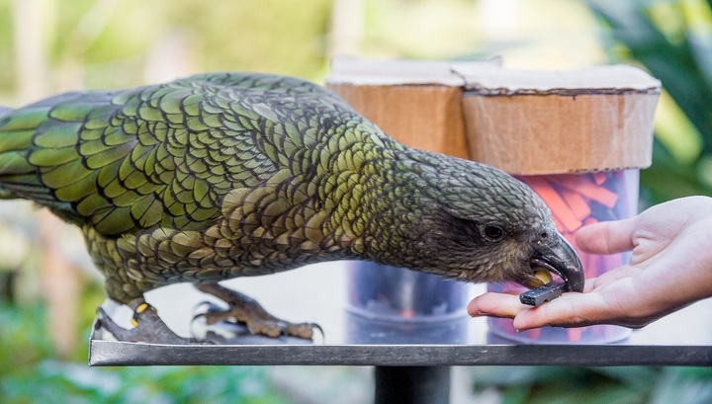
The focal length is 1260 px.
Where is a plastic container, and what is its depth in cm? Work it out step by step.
Pixel: (569, 218)
Endpoints: (549, 343), (600, 173)
Size in pixels = sqrt((600 - 549)**2 + (343 - 173)**2) = 177 px
Physical size ~ 10.5 cm
Depth = focal length * physical size / size in pixels = 1260 * 10.5 / 177 = 74.7 cm
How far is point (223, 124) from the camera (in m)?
0.72
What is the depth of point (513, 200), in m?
0.68
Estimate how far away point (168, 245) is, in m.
0.72
